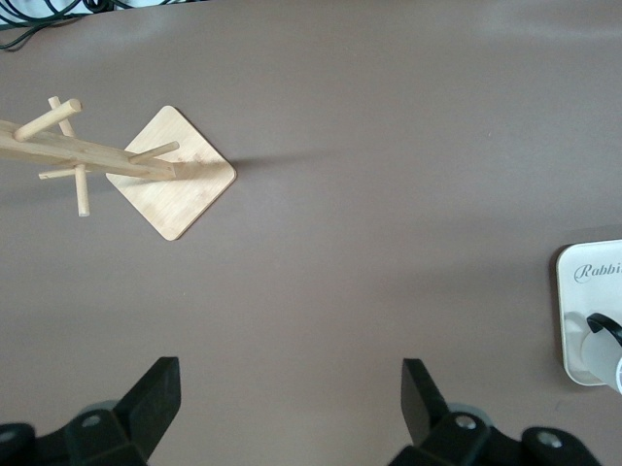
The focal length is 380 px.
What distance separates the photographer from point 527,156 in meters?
0.564

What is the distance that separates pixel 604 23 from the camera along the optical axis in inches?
21.31

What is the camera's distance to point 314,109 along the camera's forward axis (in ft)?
1.918

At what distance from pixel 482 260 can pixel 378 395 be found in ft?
0.895

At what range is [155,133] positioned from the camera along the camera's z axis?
0.601 metres

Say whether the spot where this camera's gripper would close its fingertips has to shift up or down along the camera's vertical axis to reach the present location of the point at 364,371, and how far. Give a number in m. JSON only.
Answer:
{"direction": "down", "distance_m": 0.155}

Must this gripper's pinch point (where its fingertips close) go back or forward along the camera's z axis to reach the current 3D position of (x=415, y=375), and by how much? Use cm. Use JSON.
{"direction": "back", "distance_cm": 2.9}

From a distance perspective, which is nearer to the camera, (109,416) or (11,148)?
(109,416)

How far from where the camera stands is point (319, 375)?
616 mm

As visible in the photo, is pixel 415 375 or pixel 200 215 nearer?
pixel 415 375

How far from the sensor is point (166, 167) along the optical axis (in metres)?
0.573

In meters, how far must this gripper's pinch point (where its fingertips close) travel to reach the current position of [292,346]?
0.468

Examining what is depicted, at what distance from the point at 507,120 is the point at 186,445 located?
74.6 cm

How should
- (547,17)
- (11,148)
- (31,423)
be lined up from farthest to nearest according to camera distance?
(31,423) > (547,17) > (11,148)

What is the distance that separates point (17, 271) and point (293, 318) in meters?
0.487

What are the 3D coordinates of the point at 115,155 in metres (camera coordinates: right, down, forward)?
(-0.233, -0.096, 0.439)

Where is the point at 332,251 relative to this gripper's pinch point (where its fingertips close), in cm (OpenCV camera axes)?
(4.0, -3.9, 43.5)

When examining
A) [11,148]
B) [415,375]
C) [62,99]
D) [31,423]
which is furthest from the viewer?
[31,423]

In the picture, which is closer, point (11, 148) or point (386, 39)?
point (11, 148)

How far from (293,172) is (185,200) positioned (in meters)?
0.180

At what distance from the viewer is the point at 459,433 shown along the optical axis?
0.100 metres

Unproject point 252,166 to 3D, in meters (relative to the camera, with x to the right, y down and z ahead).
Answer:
(-0.098, -0.113, 0.599)

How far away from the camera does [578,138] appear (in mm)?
556

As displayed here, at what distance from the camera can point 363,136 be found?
58.2 centimetres

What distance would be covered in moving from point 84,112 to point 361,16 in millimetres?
471

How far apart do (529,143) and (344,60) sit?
1.004 feet

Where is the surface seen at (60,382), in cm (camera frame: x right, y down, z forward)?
(-44.5, 25.5, 65.6)
